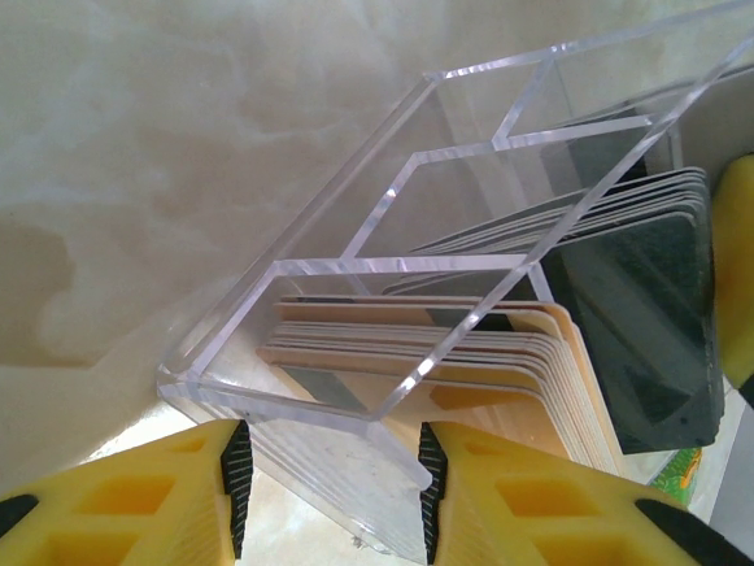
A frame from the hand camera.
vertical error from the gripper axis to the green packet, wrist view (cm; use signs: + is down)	18.0
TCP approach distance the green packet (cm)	14.5
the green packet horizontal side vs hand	right
